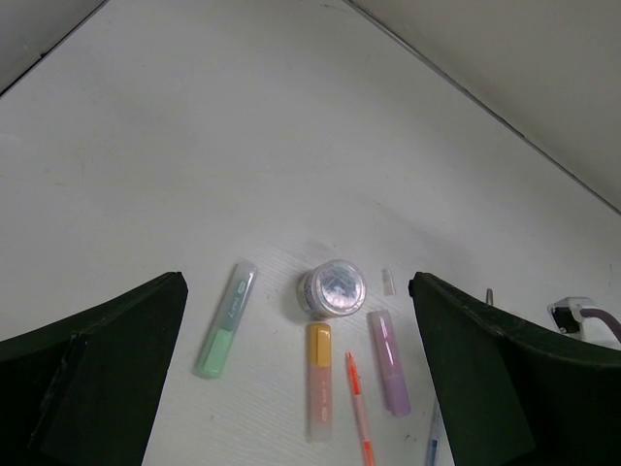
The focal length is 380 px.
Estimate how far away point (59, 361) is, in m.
0.076
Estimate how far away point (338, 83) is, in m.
0.526
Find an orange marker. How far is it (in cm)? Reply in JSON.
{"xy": [320, 393], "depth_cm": 39.2}
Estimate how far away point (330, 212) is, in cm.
46.7
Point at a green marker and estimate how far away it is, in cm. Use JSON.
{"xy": [225, 320], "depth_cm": 37.6}
